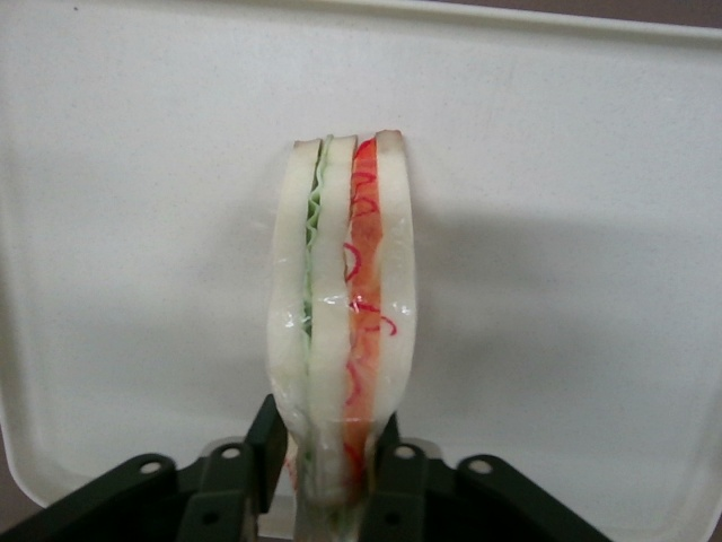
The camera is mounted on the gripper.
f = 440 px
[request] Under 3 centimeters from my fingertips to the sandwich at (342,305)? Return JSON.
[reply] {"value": false}
